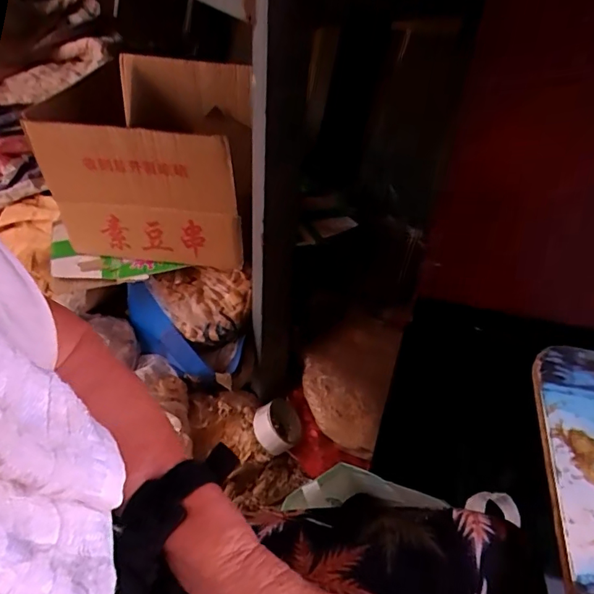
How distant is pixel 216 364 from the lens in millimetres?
799

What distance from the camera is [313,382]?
84.4 cm

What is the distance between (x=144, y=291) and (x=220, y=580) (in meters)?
0.591

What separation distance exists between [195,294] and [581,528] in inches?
24.11

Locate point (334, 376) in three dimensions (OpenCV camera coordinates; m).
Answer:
(0.064, 0.140, 0.834)

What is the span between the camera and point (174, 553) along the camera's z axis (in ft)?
0.949

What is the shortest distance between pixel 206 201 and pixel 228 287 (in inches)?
6.34

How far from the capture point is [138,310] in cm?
78.6

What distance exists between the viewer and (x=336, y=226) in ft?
2.786

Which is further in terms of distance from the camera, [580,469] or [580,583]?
[580,469]

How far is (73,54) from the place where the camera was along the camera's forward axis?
1034 mm

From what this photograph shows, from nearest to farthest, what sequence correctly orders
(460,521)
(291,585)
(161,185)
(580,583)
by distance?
(291,585) → (580,583) → (460,521) → (161,185)

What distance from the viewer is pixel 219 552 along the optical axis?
27.8 centimetres

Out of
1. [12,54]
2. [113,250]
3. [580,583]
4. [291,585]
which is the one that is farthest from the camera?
[12,54]

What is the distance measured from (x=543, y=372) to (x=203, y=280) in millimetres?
532

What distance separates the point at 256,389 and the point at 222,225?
0.326m

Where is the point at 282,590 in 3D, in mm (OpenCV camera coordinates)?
(-8, 164, 265)

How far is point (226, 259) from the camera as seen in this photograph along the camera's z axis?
756 mm

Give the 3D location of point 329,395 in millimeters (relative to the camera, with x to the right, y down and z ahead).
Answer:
(56, 171, 830)

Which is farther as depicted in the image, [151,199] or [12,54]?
[12,54]

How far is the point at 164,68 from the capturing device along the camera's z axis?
0.829 meters

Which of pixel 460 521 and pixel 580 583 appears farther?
pixel 460 521

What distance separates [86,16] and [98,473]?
48.65 inches
